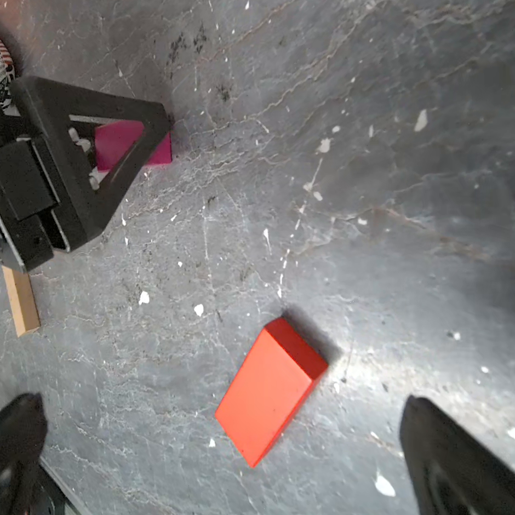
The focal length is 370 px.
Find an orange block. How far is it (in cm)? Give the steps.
Position in the image: (281, 370)
Edge pixels: (238, 372), (295, 412)
Size in pixels = sqrt((295 - 238)^2 + (412 - 372)^2) = 70 px
True size ≈ 3.0 cm
Depth = focal length * true size / size in pixels = 370 * 3.0 / 70 = 15.9 cm
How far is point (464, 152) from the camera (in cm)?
12.3
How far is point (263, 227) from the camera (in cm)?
17.9
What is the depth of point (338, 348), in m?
0.16
